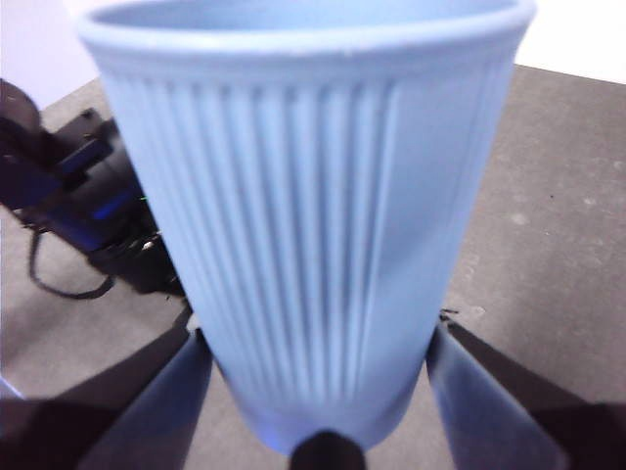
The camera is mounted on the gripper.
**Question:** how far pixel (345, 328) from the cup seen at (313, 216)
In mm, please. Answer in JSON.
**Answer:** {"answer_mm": 27}

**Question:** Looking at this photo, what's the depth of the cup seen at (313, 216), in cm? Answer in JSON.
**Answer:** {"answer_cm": 6.3}

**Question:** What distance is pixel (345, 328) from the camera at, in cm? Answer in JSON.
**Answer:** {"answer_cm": 8.1}

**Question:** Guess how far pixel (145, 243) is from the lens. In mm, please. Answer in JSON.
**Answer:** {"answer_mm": 356}

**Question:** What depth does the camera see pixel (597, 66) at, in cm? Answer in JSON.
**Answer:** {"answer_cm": 65.4}

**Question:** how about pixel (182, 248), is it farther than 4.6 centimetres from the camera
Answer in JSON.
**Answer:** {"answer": true}

